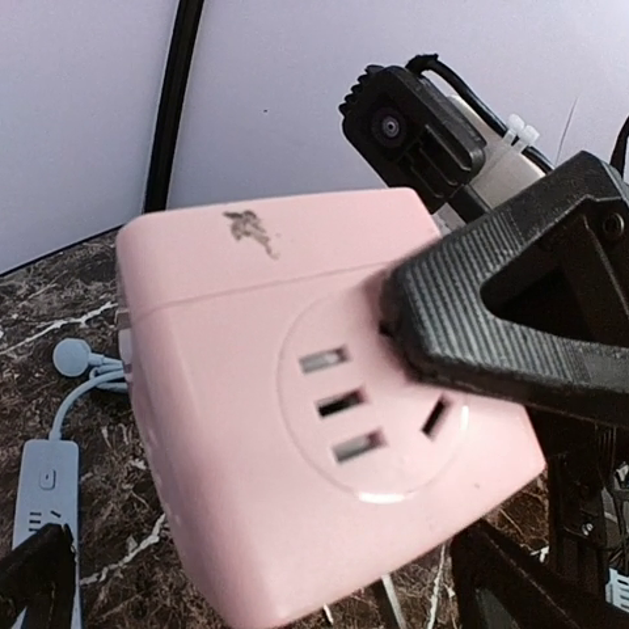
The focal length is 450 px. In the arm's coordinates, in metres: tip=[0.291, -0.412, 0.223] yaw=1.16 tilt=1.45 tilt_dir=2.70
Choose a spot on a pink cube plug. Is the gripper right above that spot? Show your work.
Pink cube plug: at (270, 393)
Going straight down, the gripper lands at: (269, 554)
Gap right in the image ≈ -0.012 m
Gap up in the image ≈ -0.007 m, after correcting for the viewing angle (in raw pixels, the point is above the landing spot)
Image right, in the arm's axes = (cos(yaw), sin(yaw)) = (cos(1.16), sin(1.16)) = (0.399, 0.917)
Image up, in the arm's axes = (-sin(yaw), cos(yaw)) = (-0.917, 0.399)
Move = gap right · image right + gap up · image up = -0.012 · (0.399, 0.917) + (-0.007) · (-0.917, 0.399) = (0.002, -0.014) m
Target = tip + move = (0.291, -0.412) + (0.002, -0.014) = (0.293, -0.426) m
Distance to move = √(0.002² + (-0.014)²) = 0.014 m
Lined up (within 0.02 m)? 0.014 < 0.02, so yes
